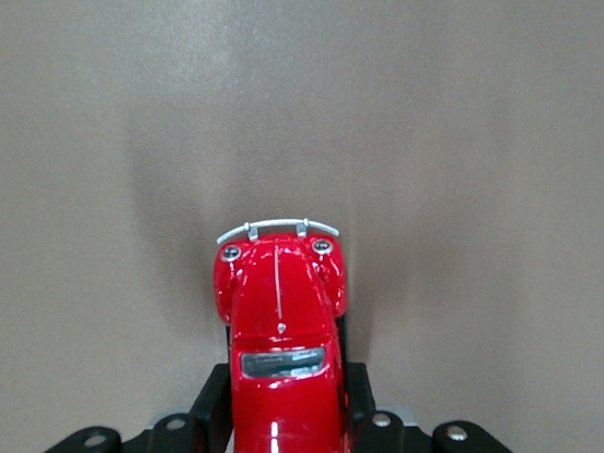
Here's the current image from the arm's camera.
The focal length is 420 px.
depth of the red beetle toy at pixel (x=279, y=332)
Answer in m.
0.129 m.
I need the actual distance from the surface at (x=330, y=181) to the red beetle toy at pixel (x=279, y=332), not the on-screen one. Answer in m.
0.061 m.
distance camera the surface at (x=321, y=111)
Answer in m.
0.156 m.
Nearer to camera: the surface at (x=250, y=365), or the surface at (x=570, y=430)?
The surface at (x=250, y=365).
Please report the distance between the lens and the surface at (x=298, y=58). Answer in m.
0.154 m.
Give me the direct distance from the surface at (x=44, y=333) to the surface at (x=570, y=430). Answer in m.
0.216 m.
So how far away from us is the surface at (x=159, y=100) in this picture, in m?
0.155 m.
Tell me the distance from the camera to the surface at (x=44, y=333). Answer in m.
0.164 m.
